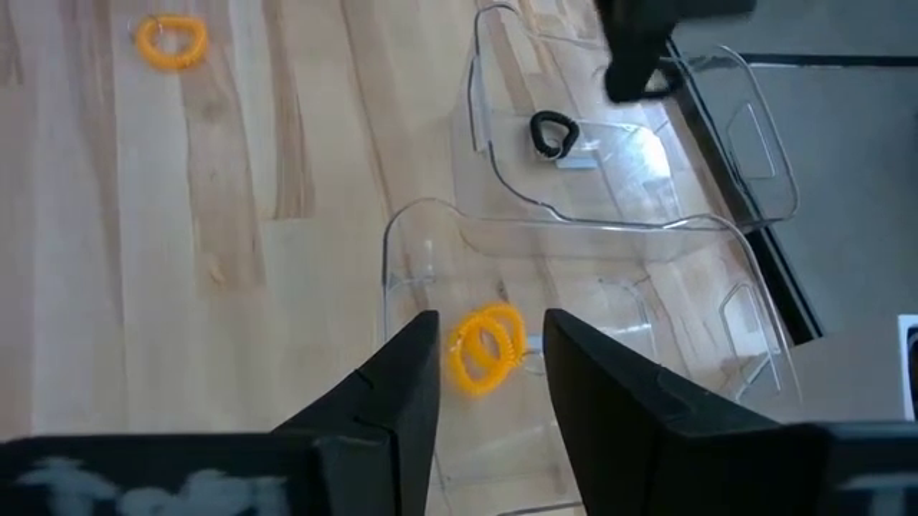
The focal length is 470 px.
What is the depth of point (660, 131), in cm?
49.5
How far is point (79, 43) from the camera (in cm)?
35.3
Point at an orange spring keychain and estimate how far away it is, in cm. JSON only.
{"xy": [167, 62], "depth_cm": 36.5}
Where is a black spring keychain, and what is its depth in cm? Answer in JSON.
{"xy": [552, 152], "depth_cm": 42.9}
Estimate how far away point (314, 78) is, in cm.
40.1
